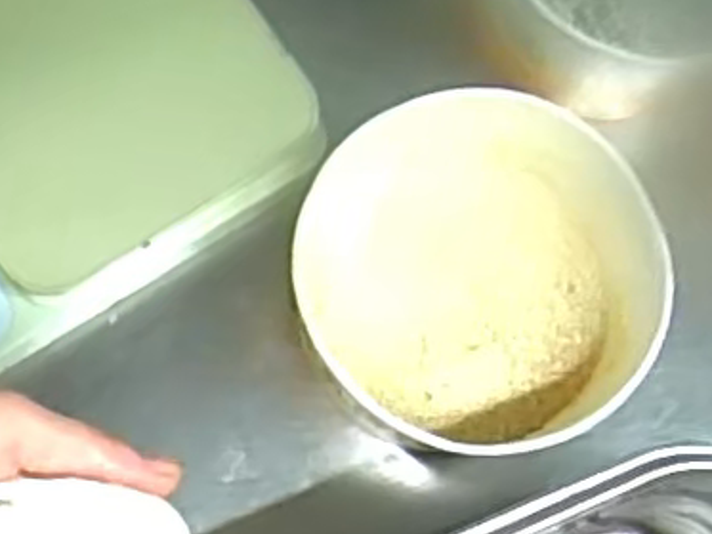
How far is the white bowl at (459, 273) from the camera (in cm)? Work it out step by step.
Endpoints: (292, 273), (673, 273)
True size ≈ 14.4 cm
Size in pixels = 673 - 292 = 381 px
Focal length ≈ 1190 px
Distance = focal length · true size / size in pixels = 1190 · 14.4 / 381 = 45.0 cm
